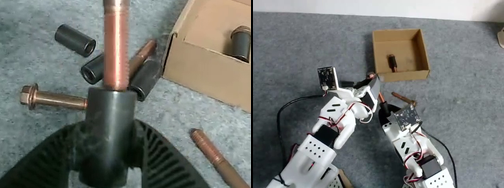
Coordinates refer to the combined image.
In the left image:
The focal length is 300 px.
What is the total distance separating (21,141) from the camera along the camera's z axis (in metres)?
0.216

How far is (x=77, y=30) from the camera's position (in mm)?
273

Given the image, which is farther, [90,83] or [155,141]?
[90,83]

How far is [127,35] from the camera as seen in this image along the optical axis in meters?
0.110

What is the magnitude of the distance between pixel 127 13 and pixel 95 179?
6.0 centimetres

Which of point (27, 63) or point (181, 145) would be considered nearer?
point (181, 145)

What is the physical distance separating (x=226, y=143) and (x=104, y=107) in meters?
0.156

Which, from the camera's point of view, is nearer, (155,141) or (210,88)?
(155,141)

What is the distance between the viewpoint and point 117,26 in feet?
0.351

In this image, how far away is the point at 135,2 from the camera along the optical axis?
32.9 centimetres

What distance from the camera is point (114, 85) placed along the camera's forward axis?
0.346 feet

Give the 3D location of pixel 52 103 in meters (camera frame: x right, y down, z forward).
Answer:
(-0.055, 0.007, 0.230)

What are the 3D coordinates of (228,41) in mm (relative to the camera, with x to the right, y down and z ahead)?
(102, -52, 300)

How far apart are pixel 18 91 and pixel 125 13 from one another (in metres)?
0.162

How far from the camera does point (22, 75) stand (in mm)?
252

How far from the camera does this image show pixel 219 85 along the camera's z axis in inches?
9.55

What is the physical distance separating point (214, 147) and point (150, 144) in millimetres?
126
